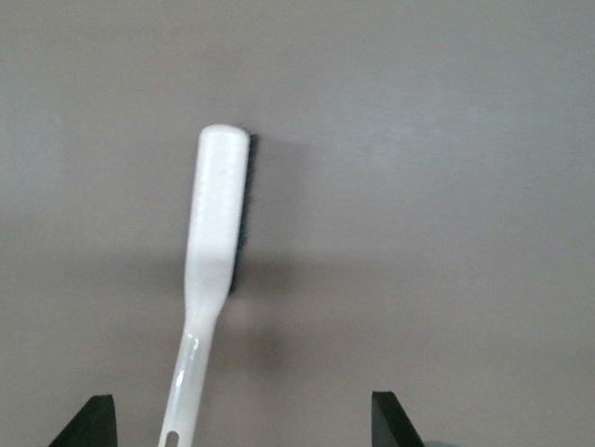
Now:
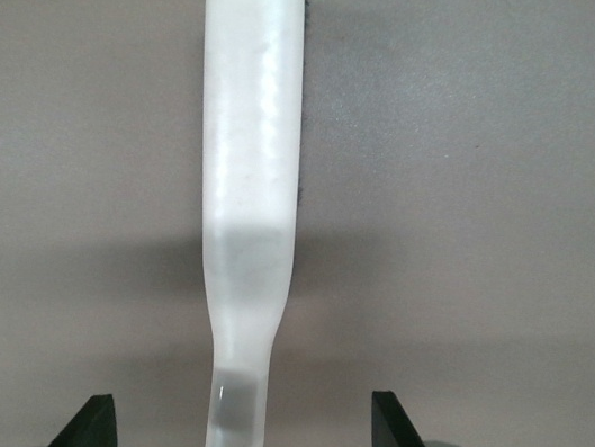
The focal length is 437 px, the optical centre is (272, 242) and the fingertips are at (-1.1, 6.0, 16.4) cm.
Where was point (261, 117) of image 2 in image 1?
[221, 205]
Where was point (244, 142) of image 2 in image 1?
[211, 216]
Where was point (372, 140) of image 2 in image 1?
[290, 211]
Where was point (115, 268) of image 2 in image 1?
[133, 271]
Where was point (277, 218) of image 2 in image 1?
[227, 253]
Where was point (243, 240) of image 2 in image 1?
[206, 263]
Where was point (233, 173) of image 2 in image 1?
[204, 230]
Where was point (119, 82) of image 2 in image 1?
[150, 163]
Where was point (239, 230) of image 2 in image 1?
[204, 258]
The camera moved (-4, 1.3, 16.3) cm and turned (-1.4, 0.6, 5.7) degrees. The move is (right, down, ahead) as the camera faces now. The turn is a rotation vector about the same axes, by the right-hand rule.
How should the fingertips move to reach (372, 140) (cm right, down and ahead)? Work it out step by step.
Match in image 1: (290, 211)
Lens distortion: small
Without the rotation = (290, 211) rotated by (1.4, -0.6, -5.7) degrees = (282, 199)
Shift in x = 282 - 372 = -90 px
Pixels from centre = 282 - 272 = 10 px
Depth = (focal length × move right - pixels from centre × move ahead) / shift = (437 × (-4) - 10 × 16.3) / (-90) = (-1748 - 163) / (-90) = -1911 / (-90) = 21.2 cm
Right of the camera = (x - centre x) × depth / focal length = (372 - 272) × 21.2 / 437 = 4.9 cm
Down from the camera = (y - centre y) × depth / focal length = (140 - 242) × 21.2 / 437 = -4.9 cm
From the fingertips = (right, down, depth) - fingertips = (4.9, -4.9, 21.2) - (-1.1, 6.0, 16.4) = (6.0, -10.9, 4.8) cm
Would closing now pinch that exact spot? no
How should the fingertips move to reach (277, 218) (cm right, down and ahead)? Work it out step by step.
Match in image 1: (227, 253)
Lens distortion: small
Without the rotation = (227, 253) rotated by (1.4, -0.6, -5.7) degrees = (223, 247)
Shift in x = 223 - 277 = -54 px
Pixels from centre = 223 - 272 = -49 px
Depth = (focal length × move right - pixels from centre × move ahead) / shift = (437 × (-4) - (-49) × 16.3) / (-54) = (-1748 - (-798.7)) / (-54) = -949.3 / (-54) = 17.6 cm
Right of the camera = (x - centre x) × depth / focal length = (277 - 272) × 17.6 / 437 = 0.2 cm
Down from the camera = (y - centre y) × depth / focal length = (218 - 242) × 17.6 / 437 = -1.0 cm
From the fingertips = (right, down, depth) - fingertips = (0.2, -1.0, 17.6) - (-1.1, 6.0, 16.4) = (1.3, -7.0, 1.2) cm
Would closing now pinch that exact spot? no
